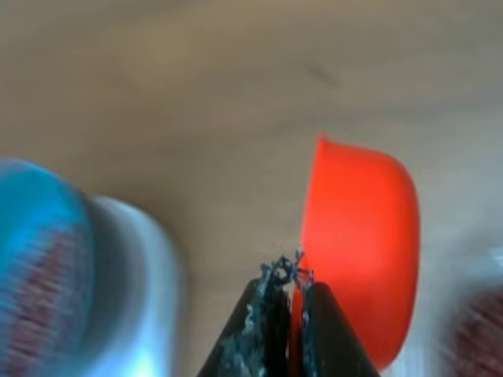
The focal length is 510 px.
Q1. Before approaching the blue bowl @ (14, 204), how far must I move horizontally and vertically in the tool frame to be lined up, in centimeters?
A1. Shift 21cm to the left and 14cm down.

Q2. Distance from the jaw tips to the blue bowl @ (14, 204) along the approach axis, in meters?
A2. I'd say 0.24m.

